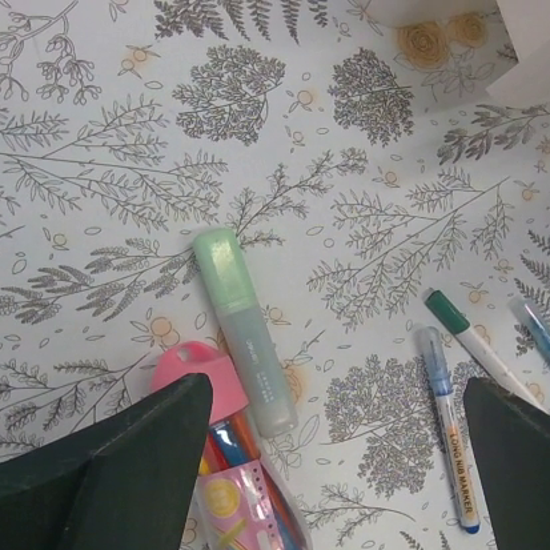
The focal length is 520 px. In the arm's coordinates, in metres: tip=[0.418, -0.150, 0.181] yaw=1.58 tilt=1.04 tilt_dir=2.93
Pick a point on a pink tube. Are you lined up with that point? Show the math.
Pink tube: at (239, 500)
Going straight down, the gripper lands at: (245, 386)
Gap right in the picture ≈ -0.006 m
Gap up in the picture ≈ -0.055 m
Picture right, in the arm's axes = (cos(yaw), sin(yaw)) = (cos(1.58), sin(1.58)) = (-0.009, 1.000)
Picture up, in the arm's axes = (-sin(yaw), cos(yaw)) = (-1.000, -0.009)
Move = gap right · picture right + gap up · picture up = -0.006 · (-0.009, 1.000) + (-0.055) · (-1.000, -0.009) = (0.055, -0.006) m
New position = tip + move = (0.418, -0.150) + (0.055, -0.006) = (0.473, -0.156) m
Distance to move = √(0.055² + (-0.006)²) = 0.055 m
Lined up (within 0.02 m)? 0.055 ≥ 0.02, so no
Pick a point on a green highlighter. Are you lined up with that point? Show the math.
Green highlighter: at (243, 332)
Going straight down, the gripper lands at: (245, 386)
Gap right in the picture ≈ -0.002 m
Gap up in the picture ≈ 0.029 m
Picture right, in the arm's axes = (cos(yaw), sin(yaw)) = (cos(1.58), sin(1.58)) = (-0.009, 1.000)
Picture up, in the arm's axes = (-sin(yaw), cos(yaw)) = (-1.000, -0.009)
Move = gap right · picture right + gap up · picture up = -0.002 · (-0.009, 1.000) + 0.029 · (-1.000, -0.009) = (-0.029, -0.002) m
New position = tip + move = (0.418, -0.150) + (-0.029, -0.002) = (0.389, -0.152) m
Distance to move = √((-0.029)² + (-0.002)²) = 0.029 m
Lined up (within 0.02 m)? 0.029 ≥ 0.02, so no
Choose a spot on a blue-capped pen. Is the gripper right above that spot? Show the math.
Blue-capped pen: at (452, 426)
Going straight down, the gripper lands at: (245, 386)
Gap right in the picture ≈ 0.131 m
Gap up in the picture ≈ -0.024 m
Picture right, in the arm's axes = (cos(yaw), sin(yaw)) = (cos(1.58), sin(1.58)) = (-0.009, 1.000)
Picture up, in the arm's axes = (-sin(yaw), cos(yaw)) = (-1.000, -0.009)
Move = gap right · picture right + gap up · picture up = 0.131 · (-0.009, 1.000) + (-0.024) · (-1.000, -0.009) = (0.023, 0.131) m
New position = tip + move = (0.418, -0.150) + (0.023, 0.131) = (0.441, -0.019) m
Distance to move = √(0.023² + 0.131²) = 0.133 m
Lined up (within 0.02 m)? 0.133 ≥ 0.02, so no
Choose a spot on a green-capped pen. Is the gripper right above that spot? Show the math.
Green-capped pen: at (478, 346)
Going straight down, the gripper lands at: (245, 386)
Gap right in the picture ≈ 0.152 m
Gap up in the picture ≈ 0.027 m
Picture right, in the arm's axes = (cos(yaw), sin(yaw)) = (cos(1.58), sin(1.58)) = (-0.009, 1.000)
Picture up, in the arm's axes = (-sin(yaw), cos(yaw)) = (-1.000, -0.009)
Move = gap right · picture right + gap up · picture up = 0.152 · (-0.009, 1.000) + 0.027 · (-1.000, -0.009) = (-0.028, 0.152) m
New position = tip + move = (0.418, -0.150) + (-0.028, 0.152) = (0.390, 0.002) m
Distance to move = √((-0.028)² + 0.152²) = 0.155 m
Lined up (within 0.02 m)? 0.155 ≥ 0.02, so no
